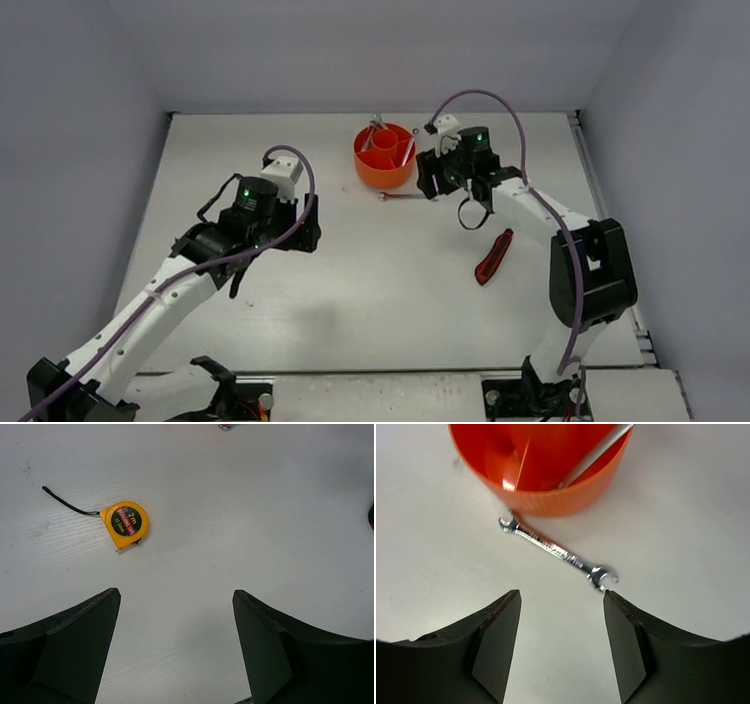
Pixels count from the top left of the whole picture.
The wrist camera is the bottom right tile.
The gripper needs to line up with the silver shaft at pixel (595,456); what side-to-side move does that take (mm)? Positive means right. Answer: 27
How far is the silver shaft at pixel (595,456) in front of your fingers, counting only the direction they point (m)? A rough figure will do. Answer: 0.11
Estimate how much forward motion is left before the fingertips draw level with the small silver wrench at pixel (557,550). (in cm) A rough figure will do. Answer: 10
